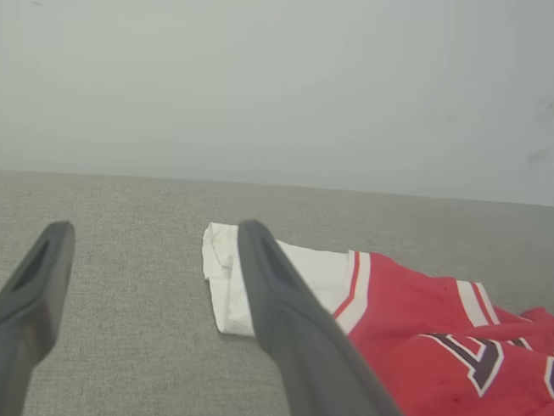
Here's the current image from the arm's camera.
What's the distance to the spot at pixel 161,405 from the camera position?
about 0.215 metres
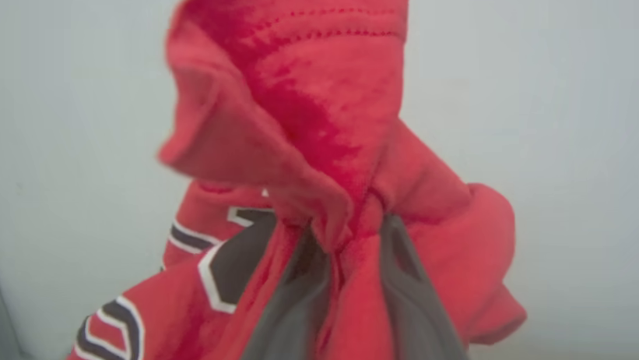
What's the distance to the spot at pixel 15,320 from the camera position?
about 0.735 metres
